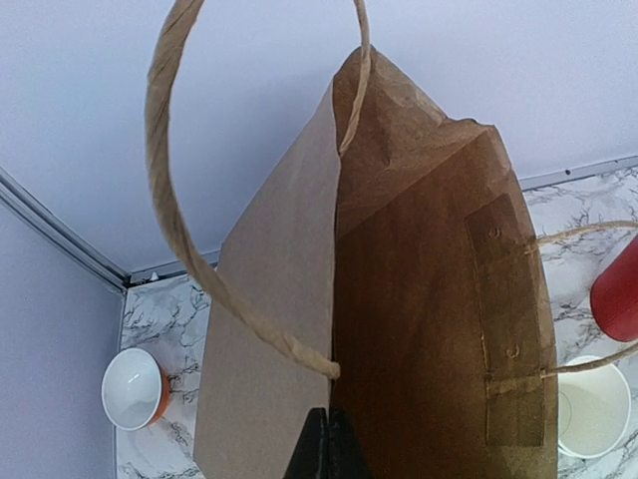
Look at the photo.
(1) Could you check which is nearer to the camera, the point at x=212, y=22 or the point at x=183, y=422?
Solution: point at x=212, y=22
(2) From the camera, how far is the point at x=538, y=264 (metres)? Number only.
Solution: 0.161
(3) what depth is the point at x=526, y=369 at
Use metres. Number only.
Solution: 0.148
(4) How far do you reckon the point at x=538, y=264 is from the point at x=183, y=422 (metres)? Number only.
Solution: 0.457
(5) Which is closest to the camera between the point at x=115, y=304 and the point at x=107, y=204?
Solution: point at x=107, y=204
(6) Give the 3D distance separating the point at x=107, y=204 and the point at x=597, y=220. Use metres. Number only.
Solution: 0.746
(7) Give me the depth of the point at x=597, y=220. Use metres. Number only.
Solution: 0.403
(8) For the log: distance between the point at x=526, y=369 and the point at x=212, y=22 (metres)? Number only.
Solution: 0.364
